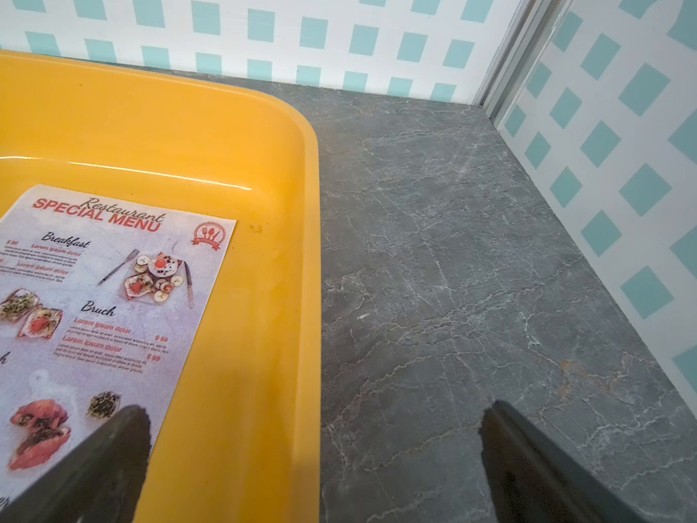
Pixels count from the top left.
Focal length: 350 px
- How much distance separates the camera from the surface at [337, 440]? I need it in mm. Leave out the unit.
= 175
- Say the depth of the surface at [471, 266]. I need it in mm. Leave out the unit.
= 269
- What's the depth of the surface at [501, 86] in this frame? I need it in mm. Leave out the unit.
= 448
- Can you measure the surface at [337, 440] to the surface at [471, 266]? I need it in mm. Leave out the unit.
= 155
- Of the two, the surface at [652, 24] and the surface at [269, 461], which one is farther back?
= surface at [652, 24]
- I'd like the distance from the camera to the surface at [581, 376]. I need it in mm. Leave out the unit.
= 234
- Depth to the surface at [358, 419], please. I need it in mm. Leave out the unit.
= 183
